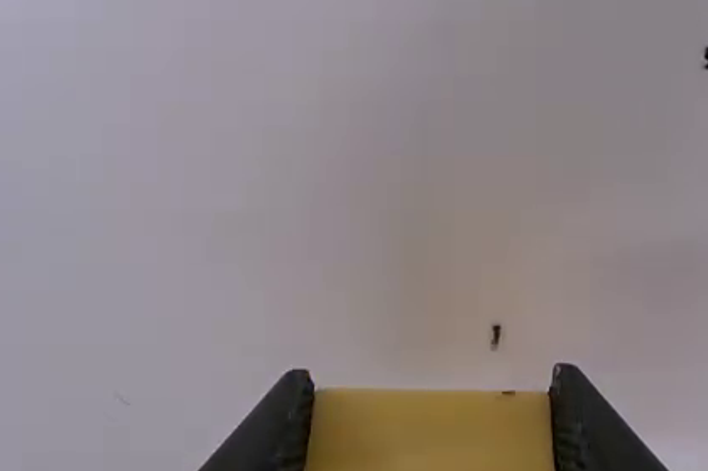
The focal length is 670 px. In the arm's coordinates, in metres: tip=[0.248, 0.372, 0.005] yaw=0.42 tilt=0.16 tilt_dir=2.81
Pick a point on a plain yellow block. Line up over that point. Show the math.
Plain yellow block: pixel (428, 468)
Going straight down, the gripper lands at: (434, 405)
Gap right in the image ≈ 0.001 m
Gap up in the image ≈ 0.003 m
Image right, in the arm's axes = (cos(yaw), sin(yaw)) = (cos(0.42), sin(0.42)) = (0.913, 0.408)
Image up, in the arm's axes = (-sin(yaw), cos(yaw)) = (-0.408, 0.913)
Move = gap right · image right + gap up · image up = 0.001 · (0.913, 0.408) + 0.003 · (-0.408, 0.913) = (0.000, 0.003) m
New position = tip + move = (0.248, 0.372) + (0.000, 0.003) = (0.248, 0.375) m
Length of the move = √(0.000² + 0.003²) = 0.003 m
Lined up to begin with (within 0.02 m)? 0.003 < 0.02, so yes
